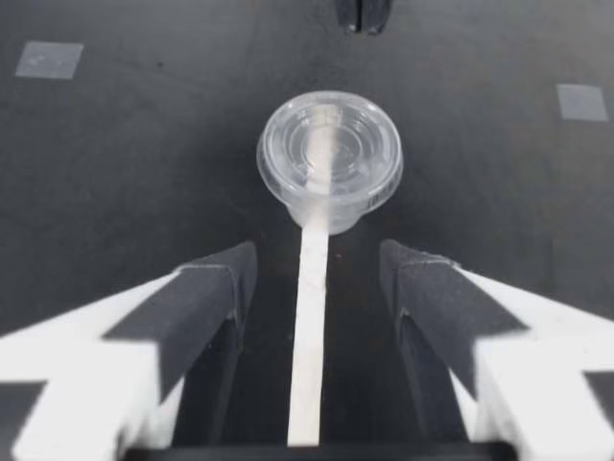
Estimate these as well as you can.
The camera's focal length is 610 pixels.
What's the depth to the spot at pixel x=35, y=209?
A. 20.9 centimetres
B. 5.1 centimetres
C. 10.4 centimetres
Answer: A.
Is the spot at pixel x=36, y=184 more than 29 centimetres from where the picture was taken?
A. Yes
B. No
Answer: B.
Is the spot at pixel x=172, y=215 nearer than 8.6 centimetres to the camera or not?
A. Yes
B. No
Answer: B.
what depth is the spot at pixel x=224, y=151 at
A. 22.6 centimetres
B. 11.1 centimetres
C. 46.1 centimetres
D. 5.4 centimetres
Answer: A.
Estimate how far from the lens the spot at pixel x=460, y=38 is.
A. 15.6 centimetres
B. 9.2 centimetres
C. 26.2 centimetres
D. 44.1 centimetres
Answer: C.
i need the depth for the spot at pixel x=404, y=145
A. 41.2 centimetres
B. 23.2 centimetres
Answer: B.
